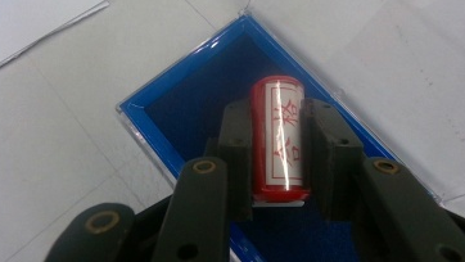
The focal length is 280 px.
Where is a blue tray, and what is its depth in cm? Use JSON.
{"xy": [172, 111], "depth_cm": 13.5}
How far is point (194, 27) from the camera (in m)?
0.168
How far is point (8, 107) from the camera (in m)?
0.148
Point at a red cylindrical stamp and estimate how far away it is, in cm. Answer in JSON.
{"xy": [278, 91], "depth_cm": 9.8}
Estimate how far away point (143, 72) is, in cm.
15.7
